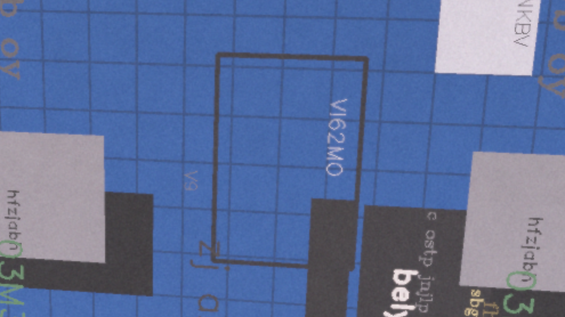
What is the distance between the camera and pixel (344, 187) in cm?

around 14.9 cm

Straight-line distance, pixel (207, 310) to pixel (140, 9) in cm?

around 10.0 cm

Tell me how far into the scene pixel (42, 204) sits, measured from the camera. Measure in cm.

around 15.1 cm

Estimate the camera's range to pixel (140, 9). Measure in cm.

around 14.2 cm

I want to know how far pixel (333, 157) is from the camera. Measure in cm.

around 14.7 cm

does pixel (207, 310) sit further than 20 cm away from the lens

no

